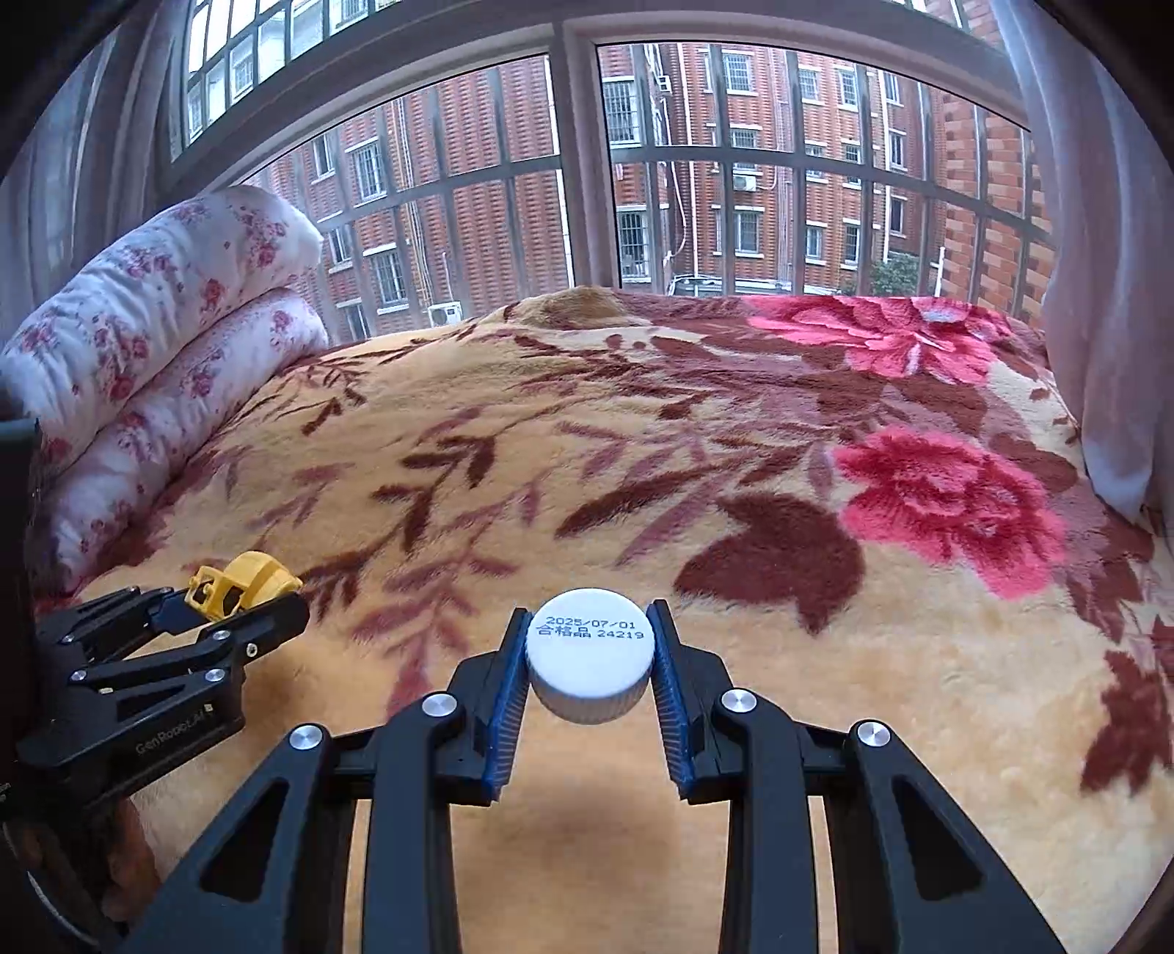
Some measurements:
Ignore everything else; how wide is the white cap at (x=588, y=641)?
2.8 centimeters.
